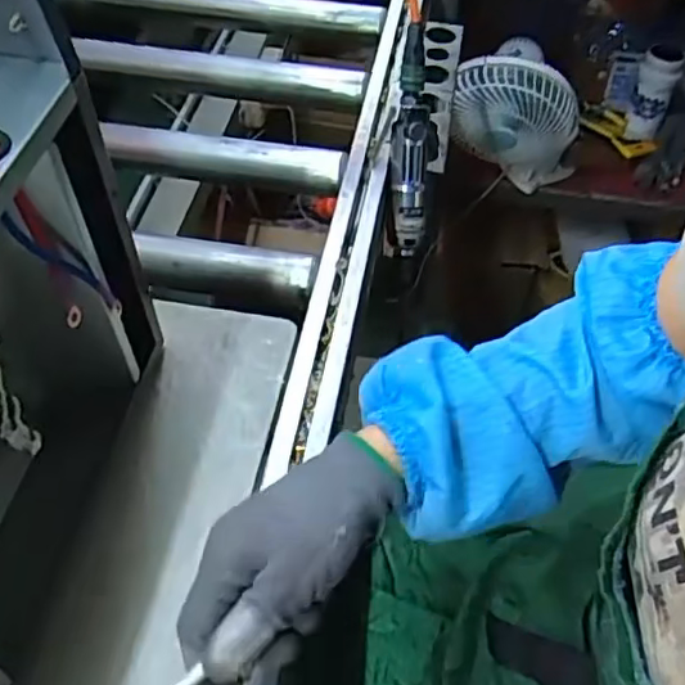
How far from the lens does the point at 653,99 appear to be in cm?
120.9

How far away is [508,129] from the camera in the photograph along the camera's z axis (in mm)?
1055

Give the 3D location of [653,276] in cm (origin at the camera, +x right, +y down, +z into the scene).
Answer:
(16.6, -3.5, 38.7)

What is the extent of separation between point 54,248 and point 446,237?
38.83 inches

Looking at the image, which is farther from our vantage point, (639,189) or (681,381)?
(639,189)

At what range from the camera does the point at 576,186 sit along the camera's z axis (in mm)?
1239

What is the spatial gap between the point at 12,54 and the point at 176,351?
10.01 inches

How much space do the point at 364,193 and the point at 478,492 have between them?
39.9cm

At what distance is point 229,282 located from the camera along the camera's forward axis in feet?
2.165

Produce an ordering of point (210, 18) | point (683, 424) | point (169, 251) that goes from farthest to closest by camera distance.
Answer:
point (210, 18)
point (169, 251)
point (683, 424)

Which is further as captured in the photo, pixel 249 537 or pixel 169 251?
pixel 169 251

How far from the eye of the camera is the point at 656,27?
4.556ft

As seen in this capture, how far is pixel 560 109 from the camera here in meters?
1.054

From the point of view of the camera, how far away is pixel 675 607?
0.880 ft

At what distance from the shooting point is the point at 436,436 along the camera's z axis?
37.2 cm

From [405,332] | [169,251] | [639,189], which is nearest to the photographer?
[169,251]

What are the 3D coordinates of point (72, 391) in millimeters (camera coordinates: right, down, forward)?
(-189, 34, 530)

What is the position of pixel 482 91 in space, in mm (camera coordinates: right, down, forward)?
(197, -353, 1016)

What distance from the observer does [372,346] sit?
1374 millimetres

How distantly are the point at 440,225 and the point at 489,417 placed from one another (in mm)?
962

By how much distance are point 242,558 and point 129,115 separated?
2.707 feet

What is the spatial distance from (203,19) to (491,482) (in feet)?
2.635

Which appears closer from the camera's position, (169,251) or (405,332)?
(169,251)
